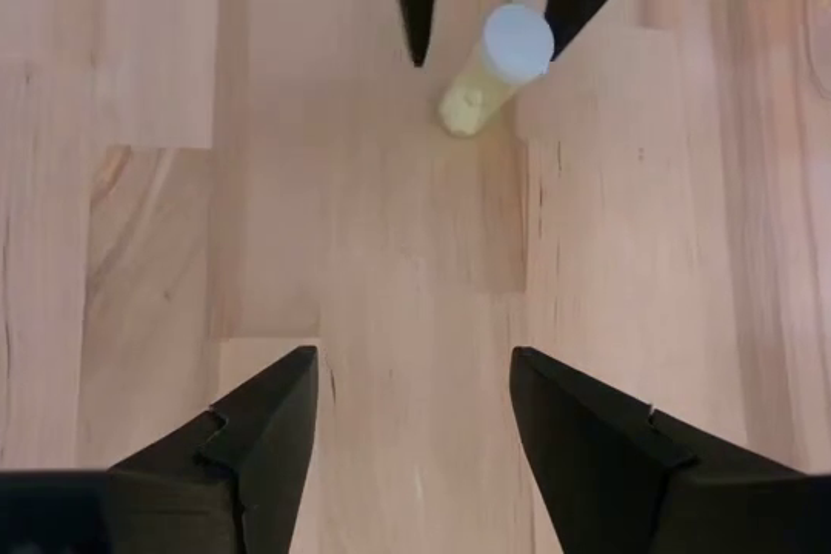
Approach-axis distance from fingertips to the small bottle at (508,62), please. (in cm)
8.9 cm.
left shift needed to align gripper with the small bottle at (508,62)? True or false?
False.
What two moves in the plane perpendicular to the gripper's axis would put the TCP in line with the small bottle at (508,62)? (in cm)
Right by 3.4 cm, then up by 6.5 cm.
